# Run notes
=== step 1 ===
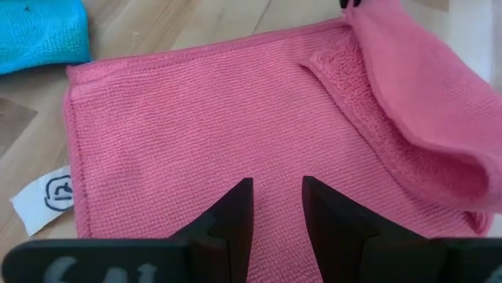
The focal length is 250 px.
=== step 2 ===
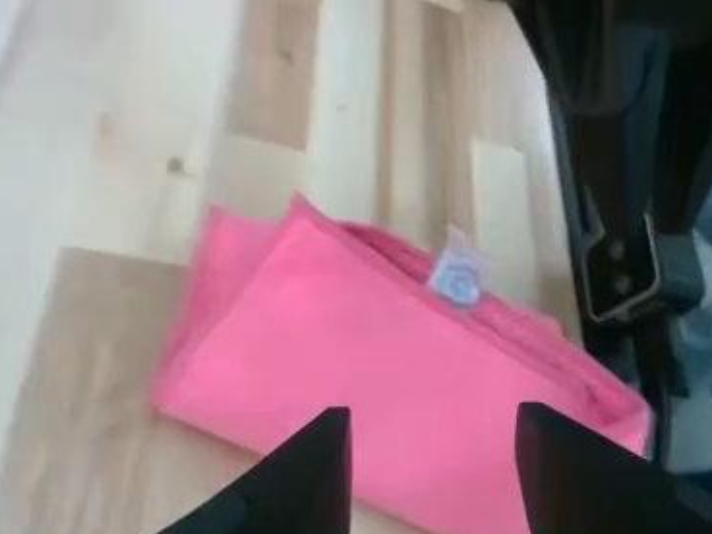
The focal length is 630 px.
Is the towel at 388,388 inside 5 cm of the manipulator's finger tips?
No
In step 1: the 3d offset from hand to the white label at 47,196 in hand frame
10.8 cm to the left, then 0.9 cm down, then 0.7 cm forward
